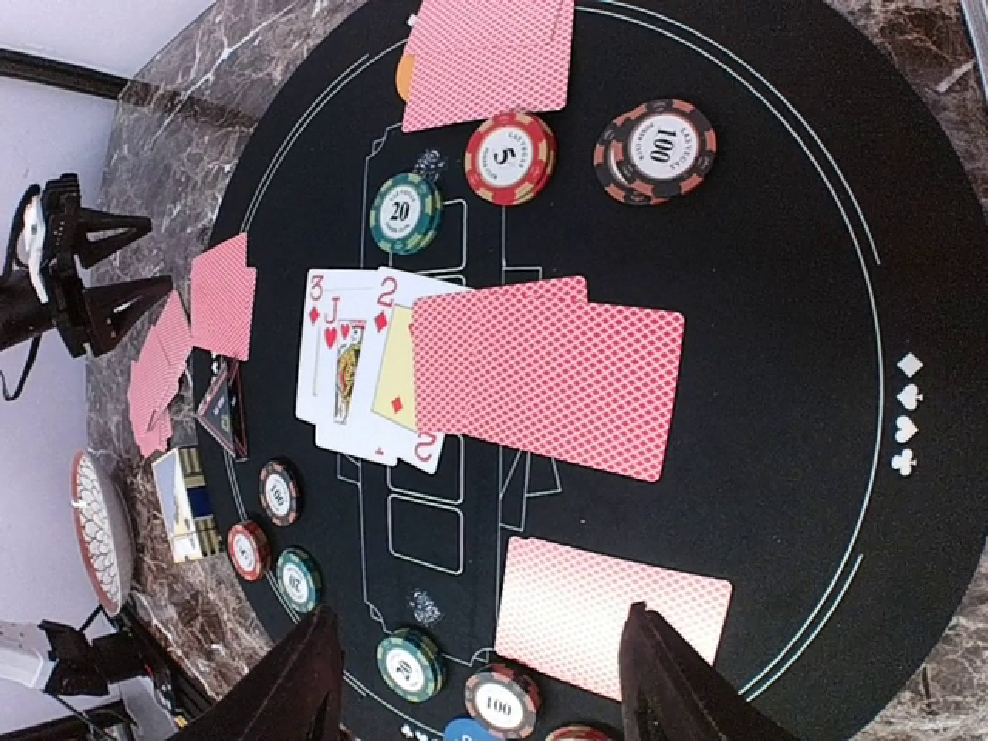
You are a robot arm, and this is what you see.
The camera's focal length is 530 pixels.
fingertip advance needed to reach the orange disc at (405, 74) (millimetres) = 228
